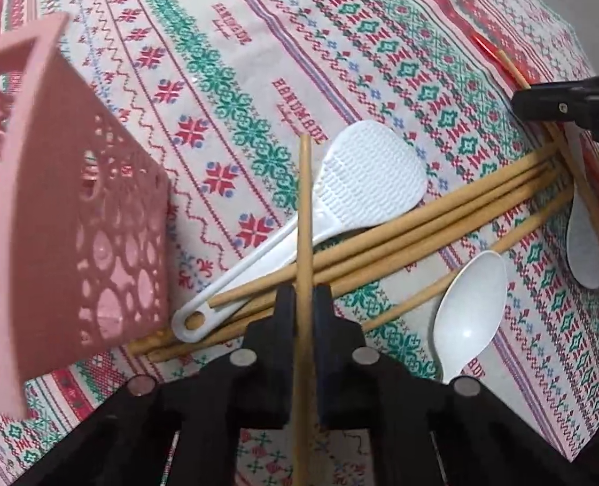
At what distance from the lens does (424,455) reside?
0.050 m

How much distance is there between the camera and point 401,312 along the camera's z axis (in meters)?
0.184

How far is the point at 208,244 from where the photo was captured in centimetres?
18.8

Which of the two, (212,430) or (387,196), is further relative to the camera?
(387,196)

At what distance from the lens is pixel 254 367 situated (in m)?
0.077

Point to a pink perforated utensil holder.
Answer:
[24,206]

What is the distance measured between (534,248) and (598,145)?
13.0cm

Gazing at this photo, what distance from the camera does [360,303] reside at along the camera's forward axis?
18.4 cm

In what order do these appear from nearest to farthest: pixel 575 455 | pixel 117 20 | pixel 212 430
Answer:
pixel 212 430 < pixel 575 455 < pixel 117 20

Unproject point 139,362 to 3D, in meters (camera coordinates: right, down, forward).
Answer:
(-0.085, 0.064, 0.170)

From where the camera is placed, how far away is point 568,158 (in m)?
0.199

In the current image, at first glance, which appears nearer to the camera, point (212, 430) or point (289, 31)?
point (212, 430)

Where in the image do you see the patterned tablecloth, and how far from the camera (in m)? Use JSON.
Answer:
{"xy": [264, 8], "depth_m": 0.226}

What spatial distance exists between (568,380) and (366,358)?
8.07 inches

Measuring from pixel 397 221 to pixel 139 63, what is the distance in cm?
20.4

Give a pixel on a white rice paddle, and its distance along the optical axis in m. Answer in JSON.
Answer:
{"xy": [371, 184], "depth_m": 0.187}

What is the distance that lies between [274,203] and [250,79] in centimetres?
8.6

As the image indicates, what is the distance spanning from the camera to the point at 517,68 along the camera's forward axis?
0.218 meters

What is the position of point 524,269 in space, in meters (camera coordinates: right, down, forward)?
(0.139, 0.018, 0.192)

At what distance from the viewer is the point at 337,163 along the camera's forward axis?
0.187 metres
